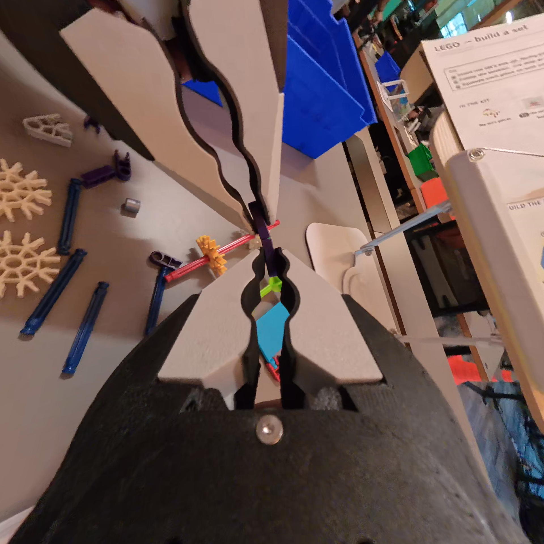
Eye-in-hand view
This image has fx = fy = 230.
Query: Who's closer to the camera, the light blue panel @ (x=271, y=332) or the yellow gear @ (x=211, y=254)?
Result: yellow gear
Query: Who's closer to the camera, the surface at (x=135, y=175) or the surface at (x=364, y=36)?
Result: surface at (x=135, y=175)
Query: Who's closer to the camera, the surface at (x=291, y=65) or the red rod @ (x=191, y=266)?
Result: red rod @ (x=191, y=266)
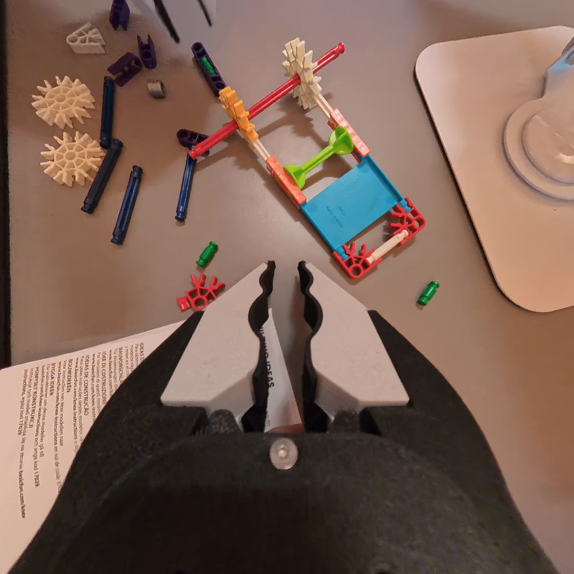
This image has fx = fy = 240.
Query: Who's closer to the camera, the surface at (x=480, y=537) or the loose green rod @ (x=207, y=253)?
Result: surface at (x=480, y=537)
Query: Who's closer to the camera, the pale mat @ (x=497, y=124) or the red connector @ (x=198, y=292)?
Result: red connector
Query: Who's closer to the camera, the printed instruction sheet @ (x=46, y=419) or the red axle @ (x=267, y=99)?
Result: printed instruction sheet
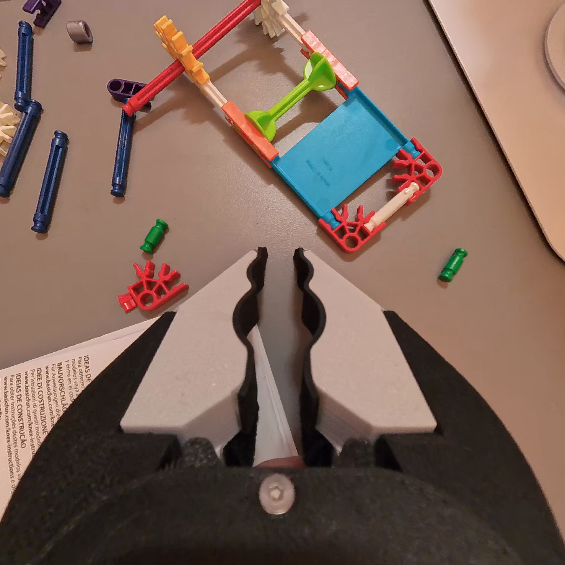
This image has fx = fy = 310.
Query: Who's closer to the camera, the red connector @ (x=150, y=289) or the surface at (x=28, y=532)?
Result: surface at (x=28, y=532)
Query: Who's closer to the camera, the surface at (x=240, y=448) or the surface at (x=547, y=68)?
Result: surface at (x=240, y=448)
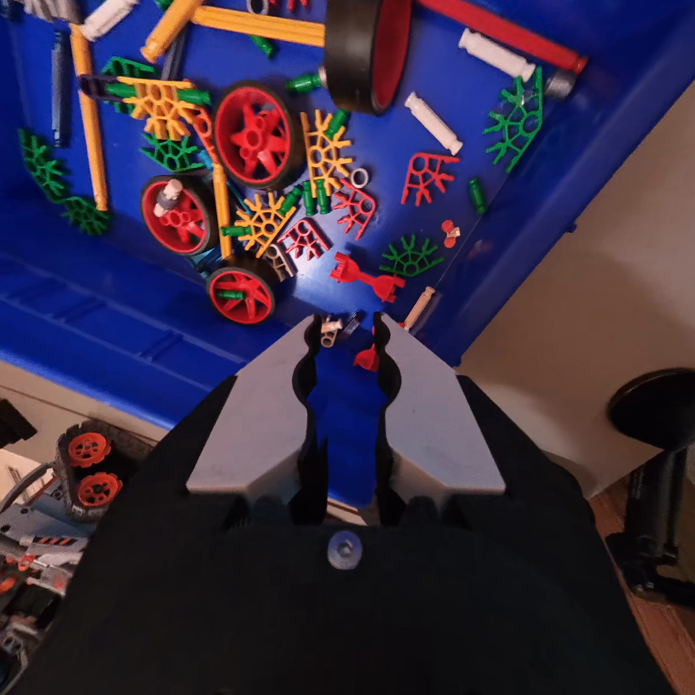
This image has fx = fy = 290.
Query: Who's closer to the camera, the deep blue plastic bin @ (x=94, y=319) or the surface at (x=444, y=533)?
Result: surface at (x=444, y=533)
Query: Who's closer to the camera, the black stand @ (x=658, y=470) or the surface at (x=57, y=126)?
Result: surface at (x=57, y=126)
